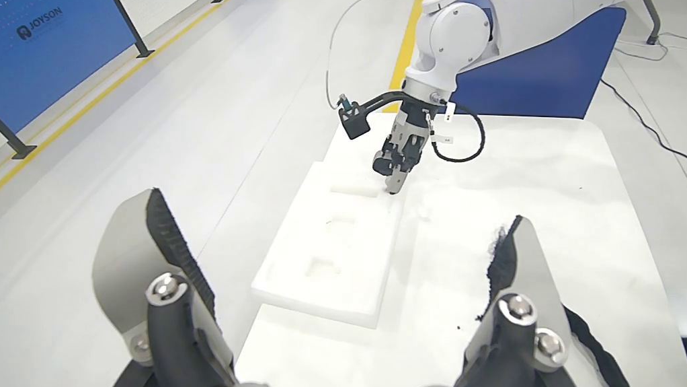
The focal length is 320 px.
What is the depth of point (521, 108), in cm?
78.7
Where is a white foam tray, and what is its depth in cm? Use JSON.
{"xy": [326, 263], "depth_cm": 52.4}
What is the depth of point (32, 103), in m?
2.214
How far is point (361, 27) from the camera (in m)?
2.675
